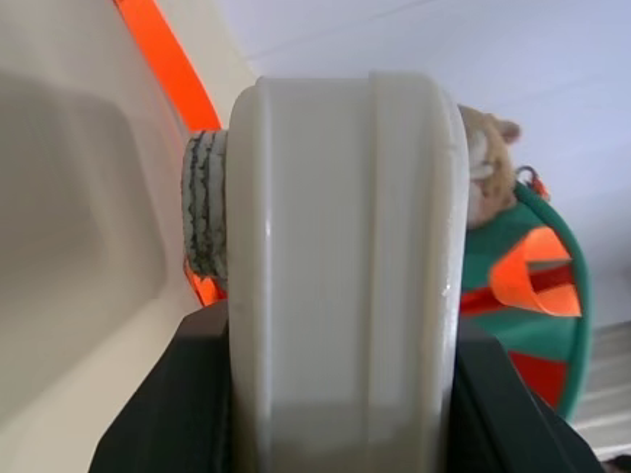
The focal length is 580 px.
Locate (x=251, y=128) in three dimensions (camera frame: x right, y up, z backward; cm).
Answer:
(-0.8, 1.3, -6.8)

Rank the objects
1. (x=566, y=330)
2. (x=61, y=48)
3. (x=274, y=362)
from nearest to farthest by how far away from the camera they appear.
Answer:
(x=274, y=362)
(x=61, y=48)
(x=566, y=330)

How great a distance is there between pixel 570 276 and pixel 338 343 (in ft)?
1.028

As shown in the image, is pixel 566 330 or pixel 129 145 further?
pixel 566 330

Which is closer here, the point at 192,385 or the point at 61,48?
the point at 192,385

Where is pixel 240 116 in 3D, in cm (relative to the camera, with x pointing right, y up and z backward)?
(-0.9, 1.4, -7.0)

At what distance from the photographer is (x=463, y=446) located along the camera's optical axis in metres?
0.064

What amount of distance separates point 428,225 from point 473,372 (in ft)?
0.062

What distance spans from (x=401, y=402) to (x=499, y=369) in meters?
0.014

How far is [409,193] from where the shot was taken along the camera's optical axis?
67 millimetres

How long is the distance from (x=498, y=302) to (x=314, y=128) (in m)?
0.324

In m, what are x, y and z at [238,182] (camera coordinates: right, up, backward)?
(-0.009, 0.006, -0.068)

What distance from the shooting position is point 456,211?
0.221 ft

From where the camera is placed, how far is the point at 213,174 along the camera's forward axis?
7.3cm

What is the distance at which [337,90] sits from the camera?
0.070 metres

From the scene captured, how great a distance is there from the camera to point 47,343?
13.5 centimetres

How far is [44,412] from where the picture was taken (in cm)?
12.8

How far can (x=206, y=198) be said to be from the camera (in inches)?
2.86

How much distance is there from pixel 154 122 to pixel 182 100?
0.119ft

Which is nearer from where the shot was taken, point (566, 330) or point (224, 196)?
point (224, 196)

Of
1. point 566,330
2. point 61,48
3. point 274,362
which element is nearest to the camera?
point 274,362

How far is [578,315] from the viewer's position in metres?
0.341

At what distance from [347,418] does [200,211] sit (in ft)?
0.103
